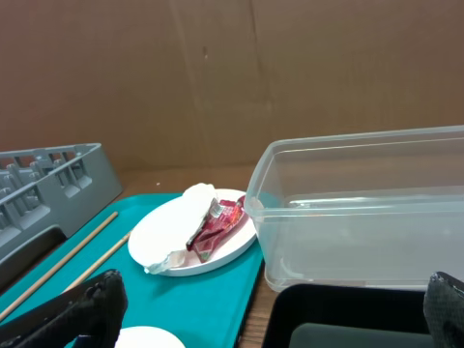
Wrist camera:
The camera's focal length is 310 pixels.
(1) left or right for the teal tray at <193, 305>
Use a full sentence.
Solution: Aligning the TCP with the teal tray at <193, 305> requires a shift to the left.
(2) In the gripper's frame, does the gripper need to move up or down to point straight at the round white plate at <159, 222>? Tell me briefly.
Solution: Move the gripper down.
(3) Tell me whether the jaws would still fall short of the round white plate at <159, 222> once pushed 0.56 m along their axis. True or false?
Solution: False
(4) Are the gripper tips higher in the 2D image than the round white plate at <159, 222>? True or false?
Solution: False.
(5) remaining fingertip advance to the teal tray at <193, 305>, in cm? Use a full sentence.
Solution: For the fingertips to be even with the teal tray at <193, 305>, the arm must advance 17.2 cm.
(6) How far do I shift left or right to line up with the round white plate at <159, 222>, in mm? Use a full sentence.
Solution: The left-right offset of the round white plate at <159, 222> with respect to the end effector is 169 mm left.
